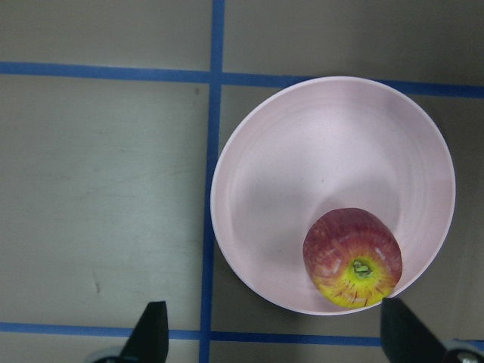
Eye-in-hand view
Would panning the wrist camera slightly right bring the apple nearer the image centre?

yes

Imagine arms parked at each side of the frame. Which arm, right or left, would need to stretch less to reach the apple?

right

